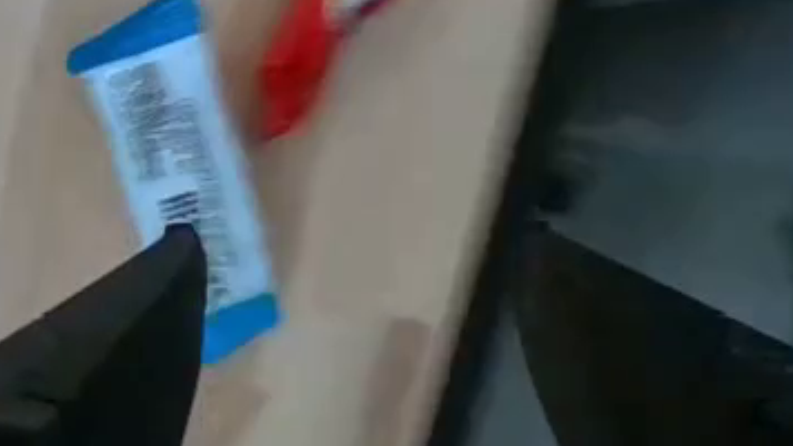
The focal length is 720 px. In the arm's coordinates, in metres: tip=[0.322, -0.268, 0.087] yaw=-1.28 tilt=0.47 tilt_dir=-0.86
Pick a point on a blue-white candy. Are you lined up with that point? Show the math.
Blue-white candy: at (172, 204)
Spot straight below the gripper: (201, 159)
Error right in the picture ≈ -0.008 m
Error up in the picture ≈ -0.011 m
Picture right, in the arm's axes = (cos(yaw), sin(yaw)) = (cos(-1.28), sin(-1.28)) = (0.287, -0.958)
Picture up, in the arm's axes = (-sin(yaw), cos(yaw)) = (0.958, 0.287)
Move = error right × picture right + error up × picture up = -0.008 × (0.287, -0.958) + (-0.011) × (0.958, 0.287) = (-0.013, 0.005) m
New position = tip + move = (0.322, -0.268) + (-0.013, 0.005) = (0.309, -0.263) m
Distance to move = √((-0.013)² + 0.005²) = 0.014 m
Lined up (within 0.02 m)? 0.014 < 0.02, so yes
